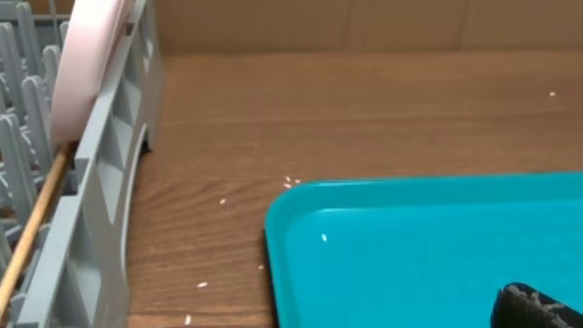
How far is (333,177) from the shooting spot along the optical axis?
41.7cm

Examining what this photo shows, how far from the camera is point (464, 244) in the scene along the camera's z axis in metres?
0.36

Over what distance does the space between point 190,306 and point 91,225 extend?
103mm

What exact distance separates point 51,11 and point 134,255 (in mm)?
292

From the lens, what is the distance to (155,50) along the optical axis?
47.8 cm

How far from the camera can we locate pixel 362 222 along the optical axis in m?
0.37

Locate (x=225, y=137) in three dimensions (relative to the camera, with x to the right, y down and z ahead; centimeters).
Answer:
(-5.9, -2.3, 45.5)

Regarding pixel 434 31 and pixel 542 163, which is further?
pixel 434 31

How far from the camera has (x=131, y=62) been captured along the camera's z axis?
1.176 feet

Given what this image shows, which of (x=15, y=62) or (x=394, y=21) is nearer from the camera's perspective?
(x=15, y=62)

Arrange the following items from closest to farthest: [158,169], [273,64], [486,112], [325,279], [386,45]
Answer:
[325,279]
[158,169]
[486,112]
[273,64]
[386,45]

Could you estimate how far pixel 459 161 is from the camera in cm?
44.5

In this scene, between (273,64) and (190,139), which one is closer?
(190,139)

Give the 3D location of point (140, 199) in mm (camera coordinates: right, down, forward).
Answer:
(-112, 27, 380)

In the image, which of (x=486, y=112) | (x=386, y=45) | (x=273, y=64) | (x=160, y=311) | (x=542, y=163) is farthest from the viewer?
(x=386, y=45)

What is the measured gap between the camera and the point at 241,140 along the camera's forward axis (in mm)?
454

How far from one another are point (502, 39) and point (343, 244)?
1.424 feet

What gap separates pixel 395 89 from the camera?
54.9cm

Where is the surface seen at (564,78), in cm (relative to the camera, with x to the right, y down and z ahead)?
(30.1, -9.5, 59.1)

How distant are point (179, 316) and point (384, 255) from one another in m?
0.14

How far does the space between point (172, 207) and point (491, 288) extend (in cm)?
21.5

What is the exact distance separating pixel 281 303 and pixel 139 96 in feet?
0.61

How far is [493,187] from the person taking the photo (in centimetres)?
39.9
